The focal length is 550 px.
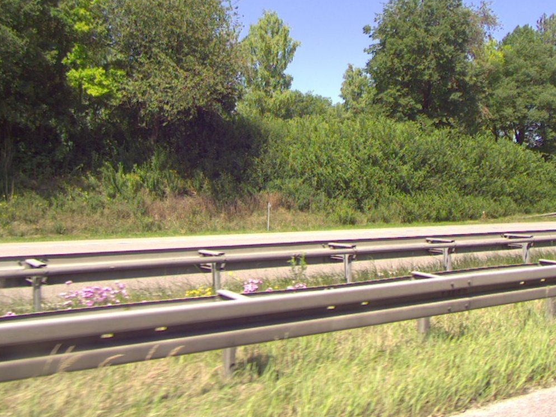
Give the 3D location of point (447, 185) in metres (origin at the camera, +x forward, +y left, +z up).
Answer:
(39.80, -11.71, 1.63)

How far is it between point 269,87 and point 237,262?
53.9 metres

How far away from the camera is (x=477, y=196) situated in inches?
1635

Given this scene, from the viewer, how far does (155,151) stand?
30.6 meters

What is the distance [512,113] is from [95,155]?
3757 cm

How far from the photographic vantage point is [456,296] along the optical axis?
498 cm

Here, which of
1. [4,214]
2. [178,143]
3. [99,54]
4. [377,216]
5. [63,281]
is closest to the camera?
[63,281]

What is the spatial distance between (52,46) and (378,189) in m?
21.1

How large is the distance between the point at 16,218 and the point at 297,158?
17.2m

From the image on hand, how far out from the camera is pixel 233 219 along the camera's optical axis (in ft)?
95.6

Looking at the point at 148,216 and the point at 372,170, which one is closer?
the point at 148,216

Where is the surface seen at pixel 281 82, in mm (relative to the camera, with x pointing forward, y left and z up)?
(63472, -286, 13987)

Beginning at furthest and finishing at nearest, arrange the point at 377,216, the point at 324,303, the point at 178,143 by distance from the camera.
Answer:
the point at 377,216, the point at 178,143, the point at 324,303

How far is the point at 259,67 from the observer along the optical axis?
58.3m

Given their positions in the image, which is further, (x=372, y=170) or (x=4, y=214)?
(x=372, y=170)

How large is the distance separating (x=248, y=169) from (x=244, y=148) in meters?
3.44

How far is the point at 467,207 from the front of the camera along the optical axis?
40.1 m

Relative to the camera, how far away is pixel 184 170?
102 ft

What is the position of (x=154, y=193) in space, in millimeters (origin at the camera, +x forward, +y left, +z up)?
(28409, 6448, 780)

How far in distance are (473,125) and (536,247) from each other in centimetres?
3933

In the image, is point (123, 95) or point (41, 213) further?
point (123, 95)

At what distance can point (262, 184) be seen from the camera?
32443 mm

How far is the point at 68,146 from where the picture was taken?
2808cm
